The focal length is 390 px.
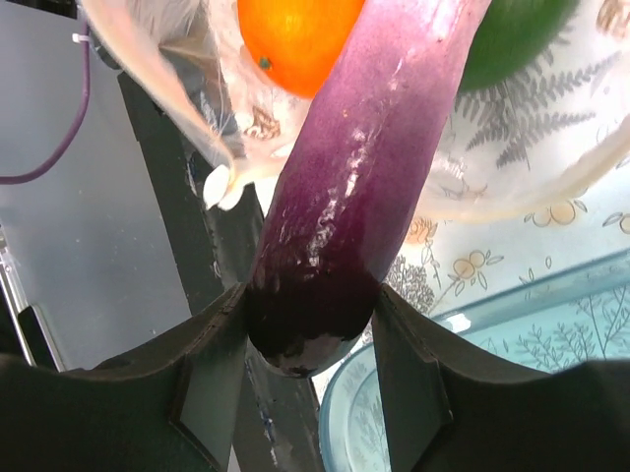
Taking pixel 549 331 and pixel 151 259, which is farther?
pixel 151 259

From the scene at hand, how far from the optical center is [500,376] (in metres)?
0.062

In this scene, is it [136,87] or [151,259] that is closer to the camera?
[136,87]

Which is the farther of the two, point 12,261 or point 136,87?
point 12,261

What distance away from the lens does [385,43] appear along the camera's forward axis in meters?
0.100

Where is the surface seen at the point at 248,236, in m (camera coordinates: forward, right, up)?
(0.321, -0.055, 0.003)

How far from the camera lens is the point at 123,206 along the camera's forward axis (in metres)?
0.406

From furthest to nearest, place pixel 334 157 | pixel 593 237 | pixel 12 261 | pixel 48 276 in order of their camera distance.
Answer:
pixel 12 261, pixel 48 276, pixel 593 237, pixel 334 157

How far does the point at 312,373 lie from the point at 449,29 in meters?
0.111

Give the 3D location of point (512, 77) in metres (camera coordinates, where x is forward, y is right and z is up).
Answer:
(0.202, 0.104, 0.086)

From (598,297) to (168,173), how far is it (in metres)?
0.338

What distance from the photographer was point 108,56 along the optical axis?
0.367 meters

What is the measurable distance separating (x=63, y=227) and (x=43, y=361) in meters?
0.237

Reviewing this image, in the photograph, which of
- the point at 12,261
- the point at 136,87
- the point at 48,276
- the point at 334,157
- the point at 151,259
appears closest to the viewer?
the point at 334,157

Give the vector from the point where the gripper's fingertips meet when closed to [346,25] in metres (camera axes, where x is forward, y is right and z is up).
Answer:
(0.002, 0.014, 0.104)

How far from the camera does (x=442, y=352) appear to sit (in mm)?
80

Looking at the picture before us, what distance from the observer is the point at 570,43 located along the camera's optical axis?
187 millimetres

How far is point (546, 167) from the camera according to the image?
0.202 metres

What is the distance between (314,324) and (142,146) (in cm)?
32.3

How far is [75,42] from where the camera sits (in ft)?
1.286

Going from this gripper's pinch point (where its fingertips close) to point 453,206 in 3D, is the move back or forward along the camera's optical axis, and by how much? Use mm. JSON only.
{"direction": "forward", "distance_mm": 82}

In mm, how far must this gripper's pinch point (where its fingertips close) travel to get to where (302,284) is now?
36

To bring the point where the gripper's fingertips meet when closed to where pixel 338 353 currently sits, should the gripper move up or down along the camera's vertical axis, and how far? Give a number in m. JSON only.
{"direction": "down", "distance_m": 0.019}

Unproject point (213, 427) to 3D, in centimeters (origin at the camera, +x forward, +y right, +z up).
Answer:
(8.8, -2.3, -4.3)

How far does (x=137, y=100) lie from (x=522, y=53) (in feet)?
1.065

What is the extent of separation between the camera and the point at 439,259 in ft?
0.794
